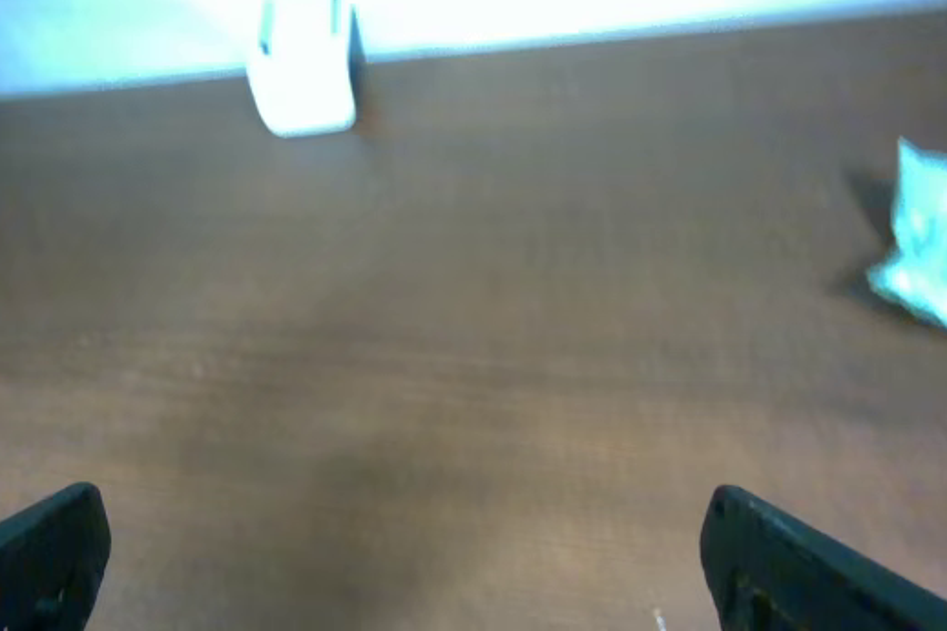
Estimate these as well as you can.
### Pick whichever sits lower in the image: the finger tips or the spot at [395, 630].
The spot at [395, 630]

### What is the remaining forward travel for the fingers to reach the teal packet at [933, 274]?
19.8 centimeters

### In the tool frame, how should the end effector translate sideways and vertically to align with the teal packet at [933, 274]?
Right: 26.1 centimeters and down: 3.7 centimeters

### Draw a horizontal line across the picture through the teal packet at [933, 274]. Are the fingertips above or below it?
Below

